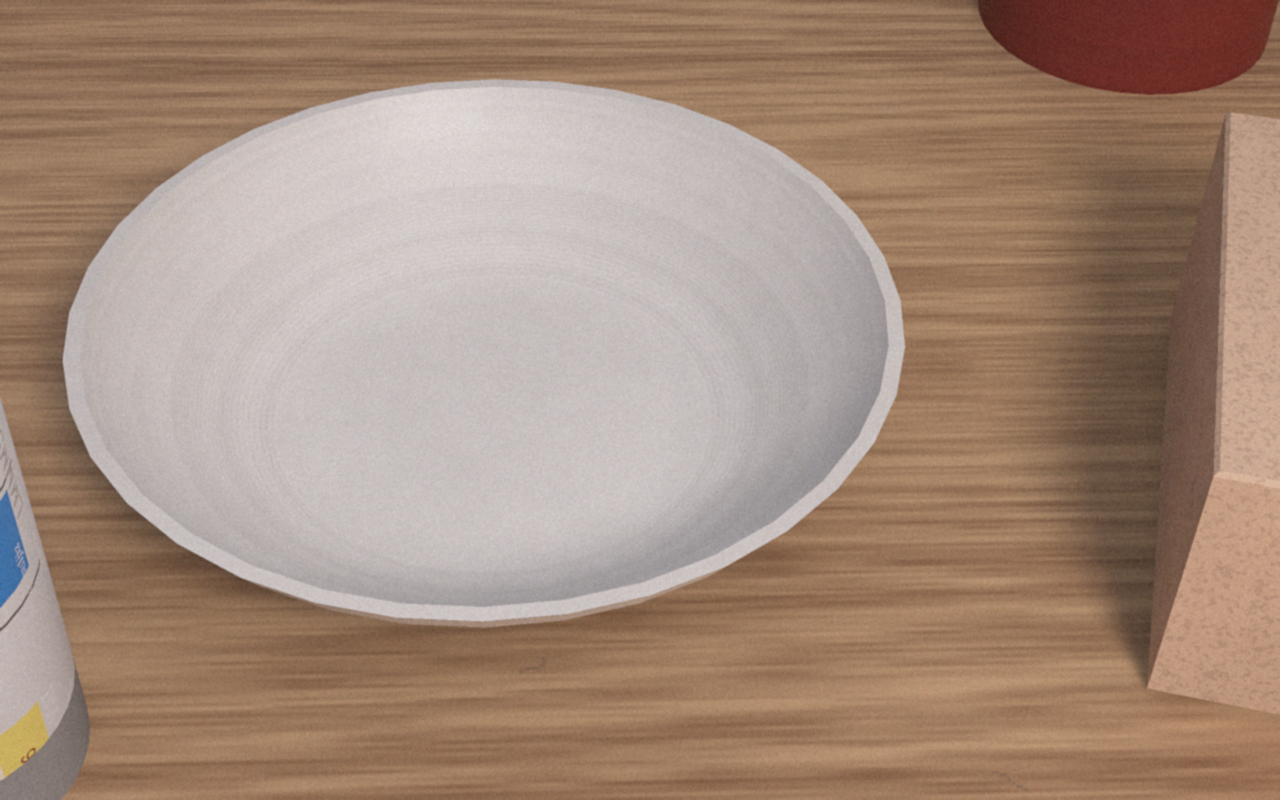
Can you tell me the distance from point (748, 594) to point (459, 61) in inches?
7.54

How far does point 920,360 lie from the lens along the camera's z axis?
0.397 m

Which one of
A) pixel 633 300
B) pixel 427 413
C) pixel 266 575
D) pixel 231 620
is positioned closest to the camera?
pixel 266 575

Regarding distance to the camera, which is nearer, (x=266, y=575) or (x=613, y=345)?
(x=266, y=575)

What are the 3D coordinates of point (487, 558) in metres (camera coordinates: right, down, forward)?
(-0.028, 0.029, 0.348)

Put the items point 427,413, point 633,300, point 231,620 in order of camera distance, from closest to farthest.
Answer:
point 231,620
point 427,413
point 633,300

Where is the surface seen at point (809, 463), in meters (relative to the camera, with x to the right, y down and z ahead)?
(0.031, 0.012, 0.345)

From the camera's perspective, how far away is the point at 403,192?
0.412 m

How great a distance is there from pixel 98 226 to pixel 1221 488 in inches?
10.05

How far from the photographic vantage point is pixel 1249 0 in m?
0.464

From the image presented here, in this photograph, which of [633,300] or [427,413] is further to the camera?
[633,300]

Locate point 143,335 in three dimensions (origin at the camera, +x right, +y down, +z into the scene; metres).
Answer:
(-0.097, -0.013, 0.367)

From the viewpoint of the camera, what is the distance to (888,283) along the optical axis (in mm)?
366

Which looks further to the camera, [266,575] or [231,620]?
[231,620]

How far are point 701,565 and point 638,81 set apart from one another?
196 millimetres

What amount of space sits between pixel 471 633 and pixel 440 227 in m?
0.108

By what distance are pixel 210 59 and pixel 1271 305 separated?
275 mm

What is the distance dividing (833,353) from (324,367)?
0.104m

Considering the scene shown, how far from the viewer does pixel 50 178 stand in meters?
0.439

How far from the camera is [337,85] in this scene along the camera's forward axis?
471 mm

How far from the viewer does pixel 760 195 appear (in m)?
0.398

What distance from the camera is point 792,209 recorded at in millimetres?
392

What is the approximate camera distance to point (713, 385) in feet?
1.256
